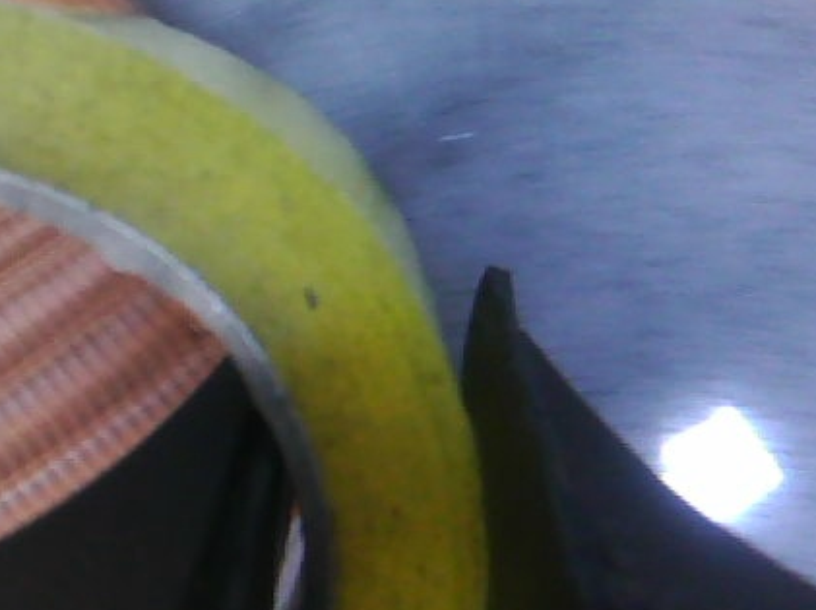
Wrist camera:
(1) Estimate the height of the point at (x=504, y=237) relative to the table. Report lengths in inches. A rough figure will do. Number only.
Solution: 0
